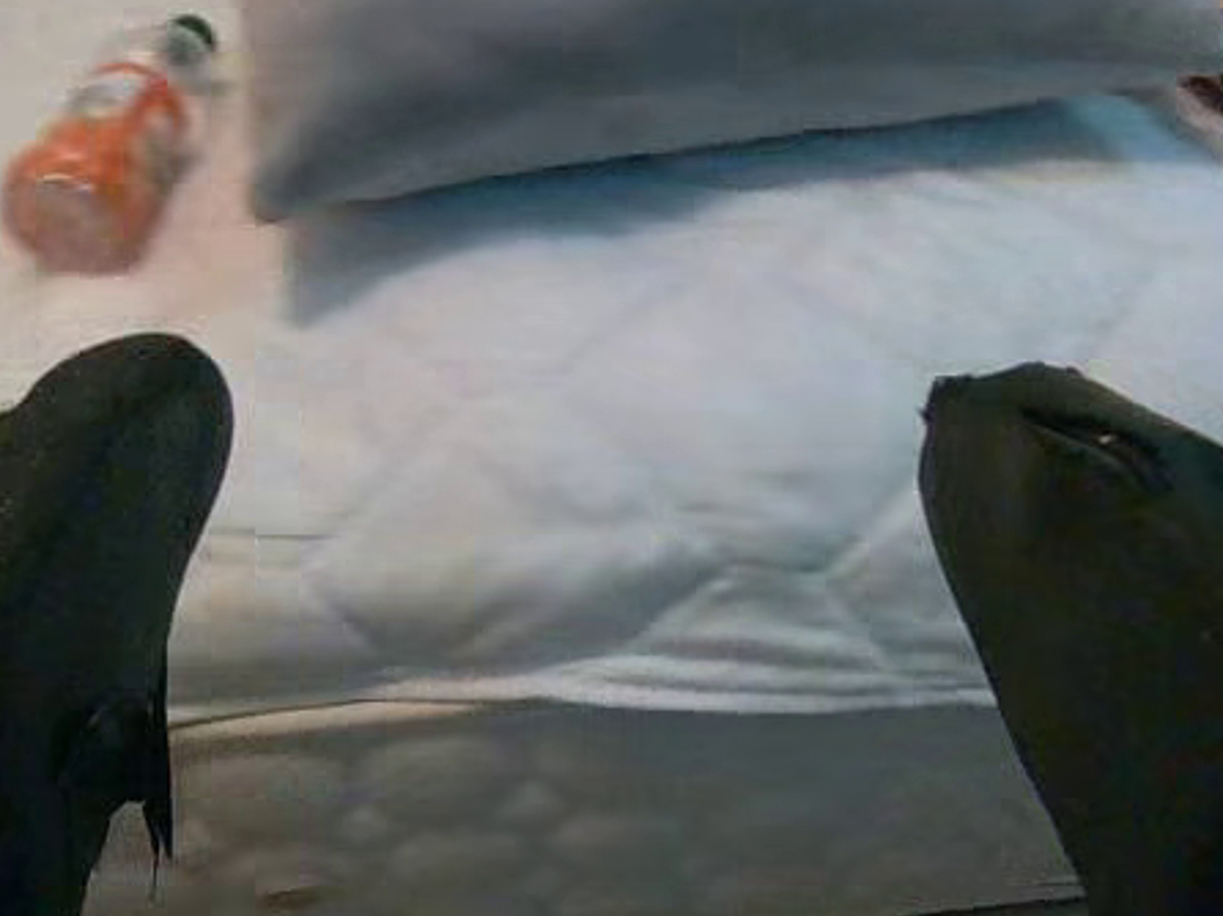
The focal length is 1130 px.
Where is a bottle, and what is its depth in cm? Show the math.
Location: (86, 190)
Endpoints: (64, 112), (180, 173)
Size in pixels = √((180 − 64)² + (173 − 112)²) = 131 px
Physical size ≈ 5.7 cm
Depth = focal length × physical size / size in pixels = 1130 × 5.7 / 131 = 49.2 cm
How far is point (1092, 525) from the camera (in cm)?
7.6
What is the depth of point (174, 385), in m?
0.090
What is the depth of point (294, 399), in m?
0.416
